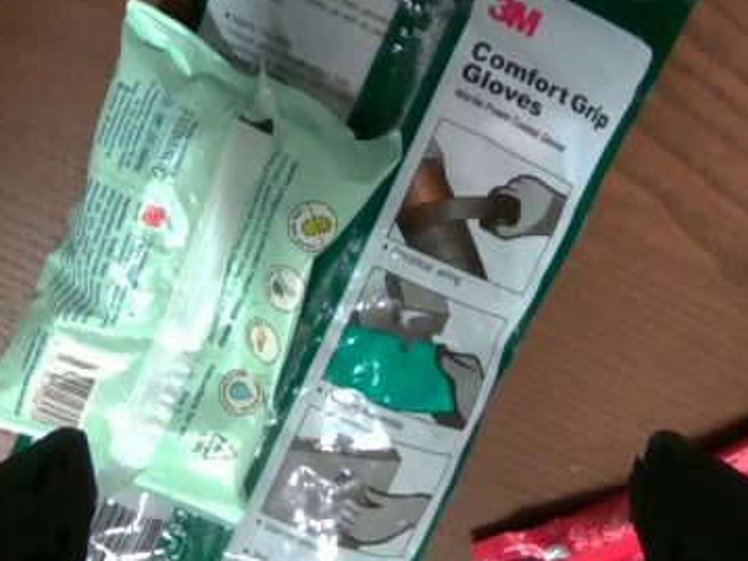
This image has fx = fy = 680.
If this photo were rotated 90 degrees clockwise, would the barcode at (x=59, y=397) end up above or below the pale green wipes pack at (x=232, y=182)?
=> above
When packing items in order from the camera's right side to its left side, would the gripper be packed before the barcode?
=> yes
Suppose you tipped the photo onto its side so its top edge faced right. Which of the pale green wipes pack or the barcode would sit nearer the left edge?
=> the barcode
Should a rope on the pale green wipes pack be pulled leftwards to centre it in the frame?
=> no
